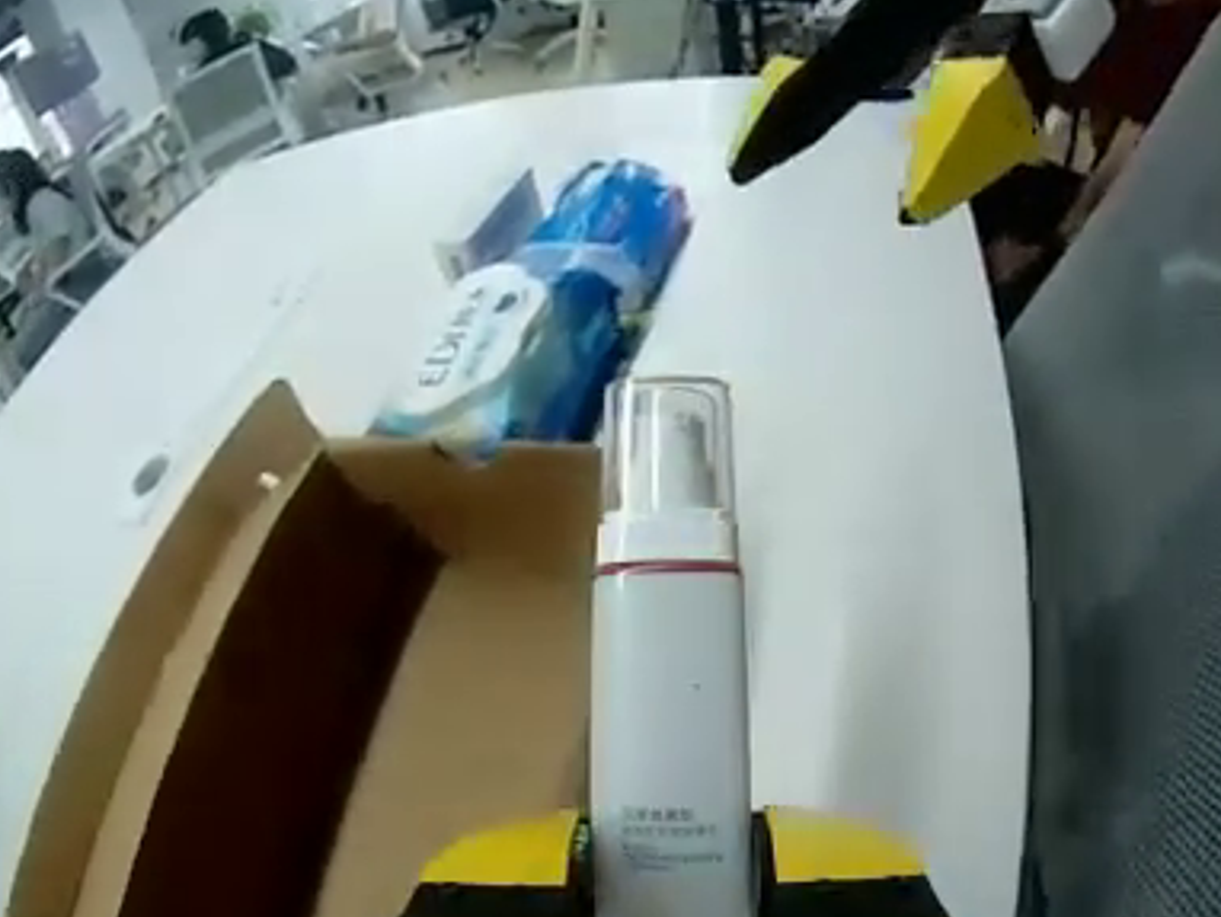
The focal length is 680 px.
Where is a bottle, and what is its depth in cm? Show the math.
Position in the image: (669, 678)
Opposite edges: (593, 695), (746, 691)
Apparent size = √((746 - 593)² + (695 - 691)²) = 153 px
Real size ≈ 2.7 cm
Distance from the camera = focal length × real size / apparent size = 680 × 2.7 / 153 = 12.0 cm
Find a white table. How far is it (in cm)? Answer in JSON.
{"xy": [880, 579], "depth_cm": 29.4}
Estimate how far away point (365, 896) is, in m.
0.235
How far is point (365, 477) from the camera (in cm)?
27.9
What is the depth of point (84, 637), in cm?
34.6
